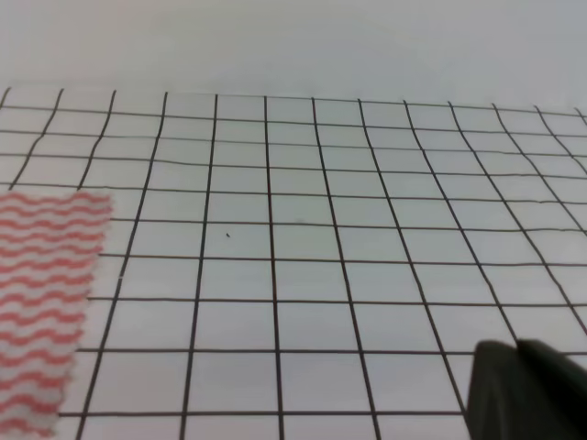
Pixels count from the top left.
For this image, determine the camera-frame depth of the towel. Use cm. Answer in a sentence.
The camera is 34.1 cm from the towel.
